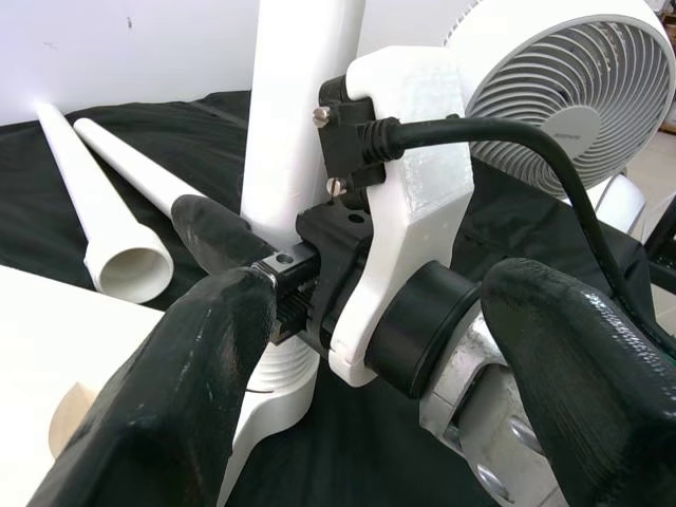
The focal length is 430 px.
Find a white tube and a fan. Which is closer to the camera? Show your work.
White tube: at (161, 187), depth ≈ 38.6 cm
Fan: at (581, 69), depth ≈ 45.1 cm
Comparison: 38.6 < 45.1
Closer: white tube
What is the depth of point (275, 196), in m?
0.17
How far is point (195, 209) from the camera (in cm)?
20.7
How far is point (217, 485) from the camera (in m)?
0.07
